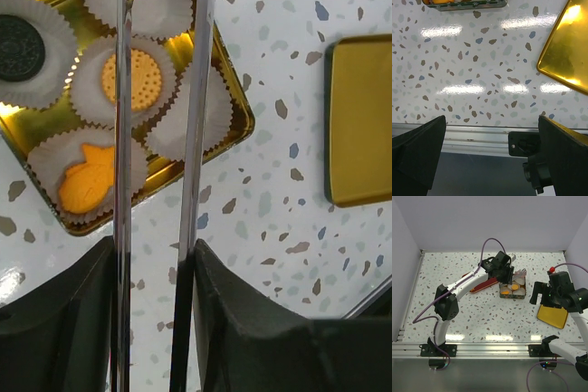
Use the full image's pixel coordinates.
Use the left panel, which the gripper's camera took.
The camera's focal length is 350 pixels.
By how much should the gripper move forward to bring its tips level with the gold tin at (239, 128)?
15.1 cm

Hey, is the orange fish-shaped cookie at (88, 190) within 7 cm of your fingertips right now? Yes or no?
no

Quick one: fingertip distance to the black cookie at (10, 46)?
18.8 cm

